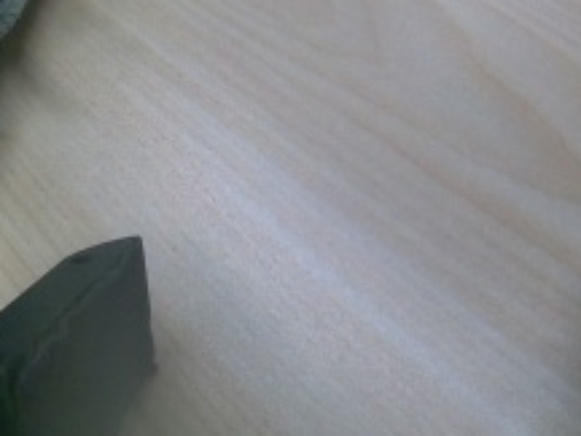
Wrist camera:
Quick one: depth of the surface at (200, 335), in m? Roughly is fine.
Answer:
0.11
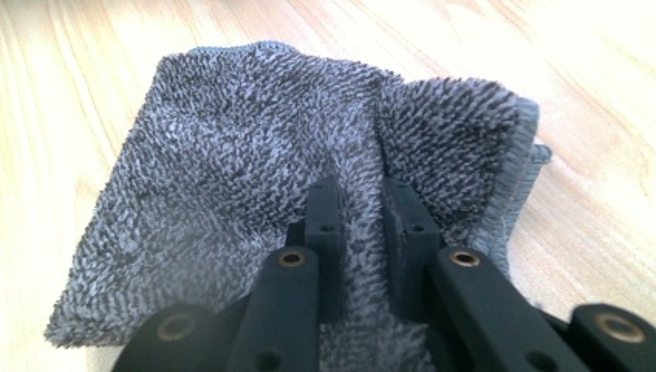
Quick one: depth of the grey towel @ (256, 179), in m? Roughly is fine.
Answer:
0.10
